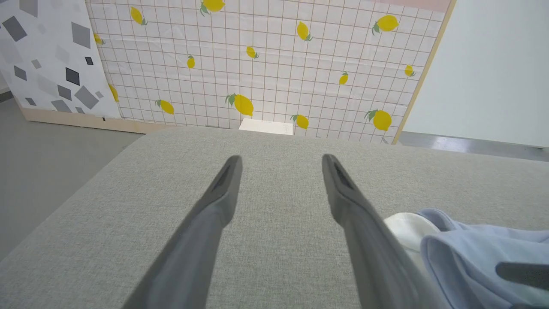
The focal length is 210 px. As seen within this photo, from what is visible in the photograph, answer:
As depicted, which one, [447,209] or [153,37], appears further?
[153,37]

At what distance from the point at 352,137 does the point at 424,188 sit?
672 millimetres

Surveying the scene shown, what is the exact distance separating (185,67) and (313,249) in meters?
0.840

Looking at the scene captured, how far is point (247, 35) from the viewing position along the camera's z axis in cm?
74.6

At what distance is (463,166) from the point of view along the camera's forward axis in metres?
0.351

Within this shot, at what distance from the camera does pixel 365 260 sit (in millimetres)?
63

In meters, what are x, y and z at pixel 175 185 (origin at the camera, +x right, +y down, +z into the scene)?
(-0.127, 0.050, 0.269)

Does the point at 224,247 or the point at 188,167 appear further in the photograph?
the point at 188,167

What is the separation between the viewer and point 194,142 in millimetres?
363

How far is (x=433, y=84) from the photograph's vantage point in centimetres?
94.2

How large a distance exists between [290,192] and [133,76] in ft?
3.012

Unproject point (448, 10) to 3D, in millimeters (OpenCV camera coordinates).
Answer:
(589, -455, 666)

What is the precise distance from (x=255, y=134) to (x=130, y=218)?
0.239m

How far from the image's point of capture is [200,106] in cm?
91.5

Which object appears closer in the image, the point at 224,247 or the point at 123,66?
the point at 224,247

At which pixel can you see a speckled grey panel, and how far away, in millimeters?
[47, 56], 828 millimeters

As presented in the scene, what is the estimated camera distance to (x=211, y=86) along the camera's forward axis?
861 millimetres

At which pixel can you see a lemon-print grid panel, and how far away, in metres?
(275,64), 0.794 metres

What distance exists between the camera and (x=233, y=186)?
0.091 meters
